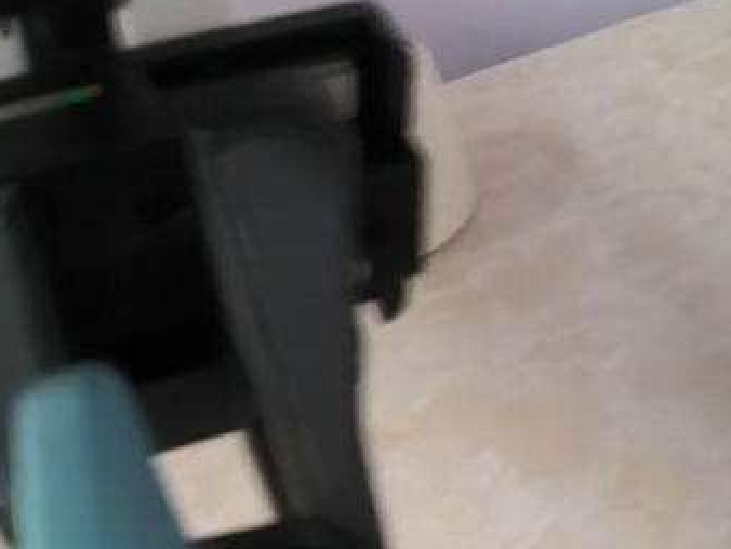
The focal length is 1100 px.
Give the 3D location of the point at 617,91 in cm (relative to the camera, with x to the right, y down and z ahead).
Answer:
(14.6, -10.7, 63.2)

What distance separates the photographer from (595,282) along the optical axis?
0.51m

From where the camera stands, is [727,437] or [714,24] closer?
[727,437]

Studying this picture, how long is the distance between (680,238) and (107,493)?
0.47 m

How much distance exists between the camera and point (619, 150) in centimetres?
58.5

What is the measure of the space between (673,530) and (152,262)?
28.1cm

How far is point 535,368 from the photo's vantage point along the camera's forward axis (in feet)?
1.55

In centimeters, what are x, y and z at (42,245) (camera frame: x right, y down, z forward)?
(-4.6, -0.4, 15.4)

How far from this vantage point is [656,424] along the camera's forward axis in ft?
1.41

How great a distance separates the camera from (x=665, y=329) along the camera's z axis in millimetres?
469

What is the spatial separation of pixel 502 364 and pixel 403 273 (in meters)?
0.29

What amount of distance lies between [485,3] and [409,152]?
57.8cm

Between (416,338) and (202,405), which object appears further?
(416,338)

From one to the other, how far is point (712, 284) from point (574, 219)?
89mm

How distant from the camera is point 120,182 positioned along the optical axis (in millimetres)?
152

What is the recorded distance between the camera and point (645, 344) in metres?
0.47

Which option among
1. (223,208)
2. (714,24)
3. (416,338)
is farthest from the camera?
(714,24)

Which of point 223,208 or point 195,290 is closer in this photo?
point 223,208

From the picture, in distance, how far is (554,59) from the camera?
684 millimetres

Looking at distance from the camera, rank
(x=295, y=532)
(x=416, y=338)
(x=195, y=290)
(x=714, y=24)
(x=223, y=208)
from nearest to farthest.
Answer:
1. (x=295, y=532)
2. (x=223, y=208)
3. (x=195, y=290)
4. (x=416, y=338)
5. (x=714, y=24)

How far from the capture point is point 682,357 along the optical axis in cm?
45.3

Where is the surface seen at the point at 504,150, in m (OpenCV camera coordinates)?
(0.078, -0.070, 0.618)

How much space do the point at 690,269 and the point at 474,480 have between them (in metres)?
0.15
